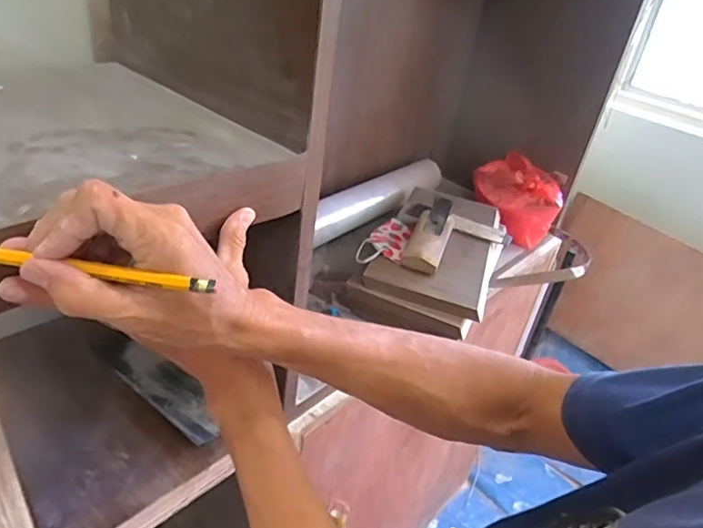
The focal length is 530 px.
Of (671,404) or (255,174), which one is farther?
(255,174)

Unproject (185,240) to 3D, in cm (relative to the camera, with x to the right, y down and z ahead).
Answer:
(-8.9, -1.2, 28.6)

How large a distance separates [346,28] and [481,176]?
1.347ft

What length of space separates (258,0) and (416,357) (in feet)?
1.035

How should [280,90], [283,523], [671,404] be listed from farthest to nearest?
[280,90], [283,523], [671,404]

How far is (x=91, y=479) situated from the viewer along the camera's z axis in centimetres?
51.8

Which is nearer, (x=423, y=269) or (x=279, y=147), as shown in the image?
(x=279, y=147)

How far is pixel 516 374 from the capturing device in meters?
0.401

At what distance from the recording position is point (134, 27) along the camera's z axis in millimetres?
579

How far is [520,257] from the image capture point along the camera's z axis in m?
1.066

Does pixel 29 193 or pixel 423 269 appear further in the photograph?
pixel 423 269

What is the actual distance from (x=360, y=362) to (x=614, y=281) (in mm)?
1917

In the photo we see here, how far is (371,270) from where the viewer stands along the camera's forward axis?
29.79 inches

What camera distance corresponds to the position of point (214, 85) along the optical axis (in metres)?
0.509

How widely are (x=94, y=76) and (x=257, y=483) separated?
0.461m

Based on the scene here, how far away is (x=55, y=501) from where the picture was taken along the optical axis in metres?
0.503

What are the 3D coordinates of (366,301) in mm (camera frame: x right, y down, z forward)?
(21, 54, 764)

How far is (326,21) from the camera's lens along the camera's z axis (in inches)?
15.76

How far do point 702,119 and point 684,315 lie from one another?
2.517 ft

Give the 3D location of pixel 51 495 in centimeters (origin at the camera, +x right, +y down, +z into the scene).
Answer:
(-28.4, 21.9, 50.5)

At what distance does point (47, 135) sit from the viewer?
1.397 feet

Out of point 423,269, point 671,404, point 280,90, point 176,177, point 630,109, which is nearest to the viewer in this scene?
point 671,404

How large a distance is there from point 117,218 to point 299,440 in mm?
451
